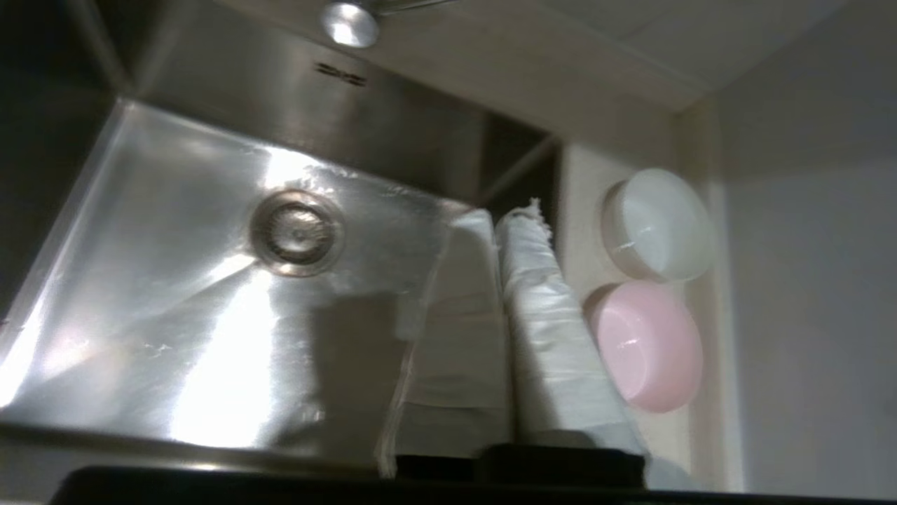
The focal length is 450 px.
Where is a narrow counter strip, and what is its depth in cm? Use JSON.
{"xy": [578, 189], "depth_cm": 50.2}
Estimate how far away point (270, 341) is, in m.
0.535
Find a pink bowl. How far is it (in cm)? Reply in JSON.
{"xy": [648, 344], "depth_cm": 45.1}
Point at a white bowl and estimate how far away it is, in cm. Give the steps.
Location: (659, 224)
Edges: (600, 224), (709, 224)
Size in pixels = 709 - 600 = 109 px
Actual size ~ 12.1 cm
Distance from the camera = focal length * actual size / size in pixels = 450 * 12.1 / 109 = 50.0 cm
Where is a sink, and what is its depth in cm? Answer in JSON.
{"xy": [176, 316], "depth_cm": 51.0}
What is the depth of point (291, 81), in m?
0.483
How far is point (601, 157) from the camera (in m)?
0.530
